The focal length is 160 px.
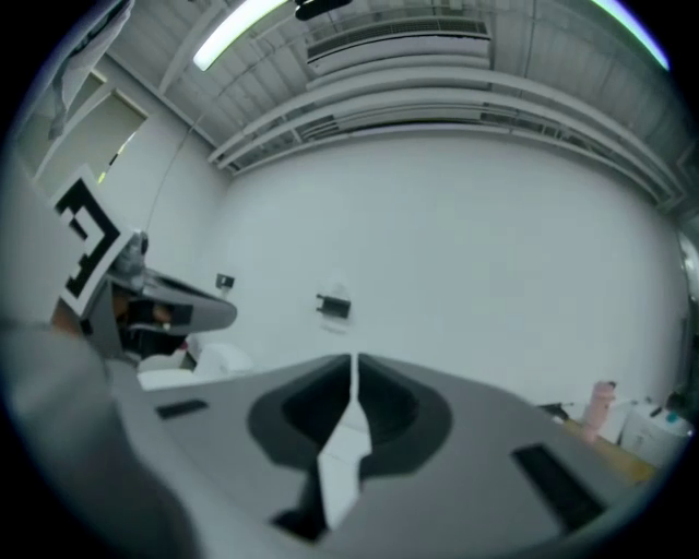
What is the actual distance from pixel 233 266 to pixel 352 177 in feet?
4.428

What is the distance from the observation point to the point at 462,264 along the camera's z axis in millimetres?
750

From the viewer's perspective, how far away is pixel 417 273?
818 mm

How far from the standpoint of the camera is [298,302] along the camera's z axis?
1.012 meters

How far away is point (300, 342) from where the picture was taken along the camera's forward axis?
3.063 feet

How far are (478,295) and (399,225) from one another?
57.4 centimetres

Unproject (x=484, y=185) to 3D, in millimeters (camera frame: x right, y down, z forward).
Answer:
(844, -573, 807)

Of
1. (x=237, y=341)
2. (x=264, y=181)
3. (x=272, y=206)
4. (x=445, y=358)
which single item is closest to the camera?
(x=445, y=358)

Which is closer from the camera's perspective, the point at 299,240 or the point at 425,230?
the point at 425,230

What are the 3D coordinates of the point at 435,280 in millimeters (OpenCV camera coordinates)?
(418, 28, 779)

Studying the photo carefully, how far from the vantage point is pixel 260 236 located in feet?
4.402

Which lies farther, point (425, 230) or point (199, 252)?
point (199, 252)

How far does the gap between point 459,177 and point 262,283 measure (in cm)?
159.1

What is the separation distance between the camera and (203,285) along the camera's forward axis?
5.032 feet

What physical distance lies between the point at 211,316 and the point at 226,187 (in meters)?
3.116

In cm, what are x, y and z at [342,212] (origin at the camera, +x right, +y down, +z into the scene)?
(-6.9, -43.0, 109.3)

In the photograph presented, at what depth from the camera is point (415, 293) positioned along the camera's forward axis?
796mm

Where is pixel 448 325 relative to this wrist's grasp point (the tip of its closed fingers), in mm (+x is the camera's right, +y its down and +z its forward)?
(463, 192, 594)

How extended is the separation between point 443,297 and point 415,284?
0.155 metres

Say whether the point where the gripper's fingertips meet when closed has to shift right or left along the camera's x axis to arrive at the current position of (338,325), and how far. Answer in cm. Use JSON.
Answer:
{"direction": "left", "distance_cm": 7.3}

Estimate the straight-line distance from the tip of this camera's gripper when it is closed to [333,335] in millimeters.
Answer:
829

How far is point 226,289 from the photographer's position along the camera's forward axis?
4.365 ft

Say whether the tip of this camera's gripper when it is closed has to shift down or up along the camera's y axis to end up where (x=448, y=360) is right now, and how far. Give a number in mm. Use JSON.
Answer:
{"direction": "down", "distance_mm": 352}

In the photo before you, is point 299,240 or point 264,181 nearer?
point 299,240

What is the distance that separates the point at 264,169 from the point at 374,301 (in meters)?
2.128

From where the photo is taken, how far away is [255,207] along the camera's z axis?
1.524 metres

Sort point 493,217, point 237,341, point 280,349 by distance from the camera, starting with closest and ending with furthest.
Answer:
point 493,217 < point 280,349 < point 237,341
